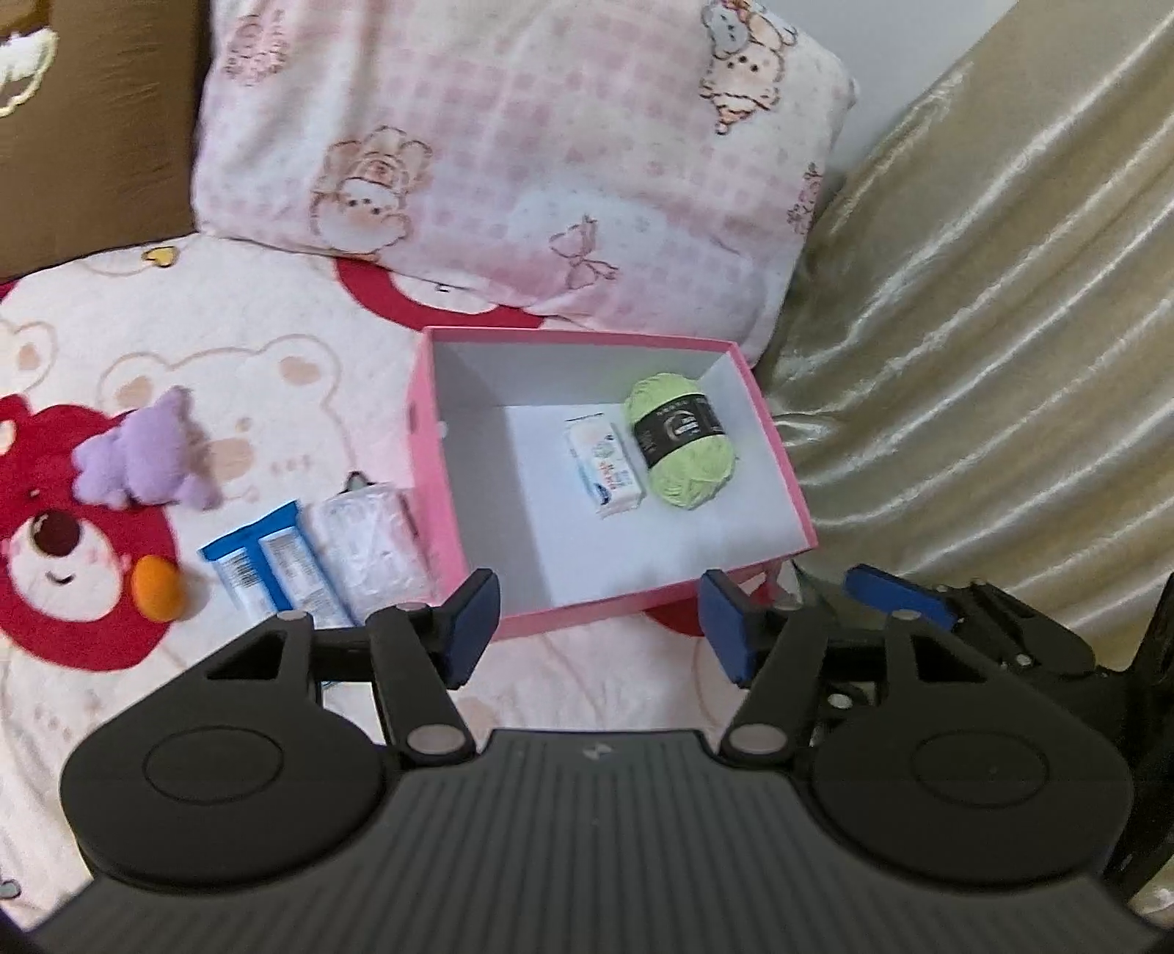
For the green yarn ball @ (681,439) and the purple plush to be equally far from the camera by moving only the green yarn ball @ (681,439), should the green yarn ball @ (681,439) go toward the camera or away from the camera? toward the camera
To place a cup beside the green yarn ball @ (681,439) on the side away from the blue packet @ (265,566), should it go left or right of the green yarn ball @ (681,439) in the image? right
In the horizontal range covered by the green yarn ball @ (681,439) and the blue packet @ (265,566), is the blue packet @ (265,566) at the left or right end? left
Comparing closeness to the camera, which of these claims is a mistake: the green yarn ball @ (681,439) is nearer or the purple plush is nearer? the green yarn ball is nearer
